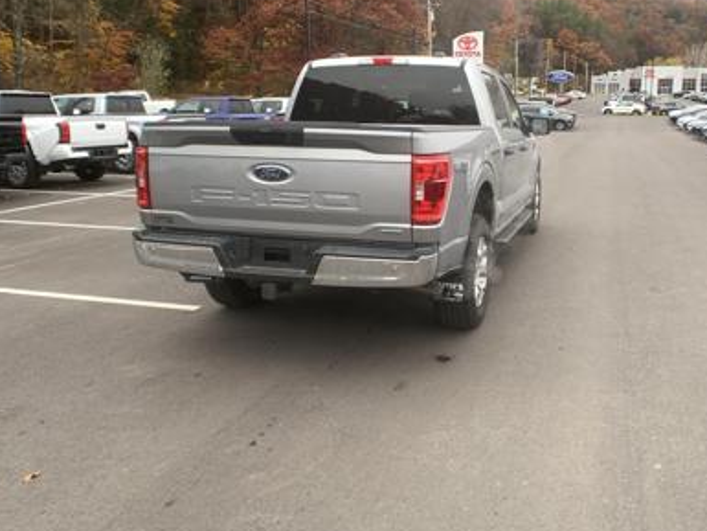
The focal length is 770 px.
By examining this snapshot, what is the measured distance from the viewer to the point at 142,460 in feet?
12.7

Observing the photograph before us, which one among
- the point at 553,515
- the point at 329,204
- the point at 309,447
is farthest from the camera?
the point at 329,204

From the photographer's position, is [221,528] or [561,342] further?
[561,342]

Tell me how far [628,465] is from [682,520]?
500 mm

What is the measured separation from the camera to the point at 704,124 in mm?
33748

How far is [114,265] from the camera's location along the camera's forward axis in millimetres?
8286

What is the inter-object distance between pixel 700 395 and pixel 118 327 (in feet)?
13.7

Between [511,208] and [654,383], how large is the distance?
2812mm

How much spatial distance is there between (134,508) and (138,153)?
2633 millimetres

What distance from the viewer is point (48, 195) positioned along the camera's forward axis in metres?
14.6

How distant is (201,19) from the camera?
69534mm

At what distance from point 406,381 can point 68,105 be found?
668 inches

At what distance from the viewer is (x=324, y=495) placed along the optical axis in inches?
136

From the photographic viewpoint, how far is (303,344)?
5.50 m

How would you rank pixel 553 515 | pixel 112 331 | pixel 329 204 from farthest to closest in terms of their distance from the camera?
pixel 112 331, pixel 329 204, pixel 553 515

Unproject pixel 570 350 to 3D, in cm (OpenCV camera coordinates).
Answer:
(150, 58, 525)

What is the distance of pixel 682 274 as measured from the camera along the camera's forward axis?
739cm

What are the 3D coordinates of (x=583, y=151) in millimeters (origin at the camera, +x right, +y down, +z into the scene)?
(7863, -3899, 25796)

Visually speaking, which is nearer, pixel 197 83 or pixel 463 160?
pixel 463 160

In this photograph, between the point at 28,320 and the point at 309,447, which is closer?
the point at 309,447

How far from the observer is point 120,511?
3386 mm

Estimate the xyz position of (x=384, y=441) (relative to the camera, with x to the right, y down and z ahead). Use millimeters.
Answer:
(162, 895, 3944)

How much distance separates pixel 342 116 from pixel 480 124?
1.23 metres
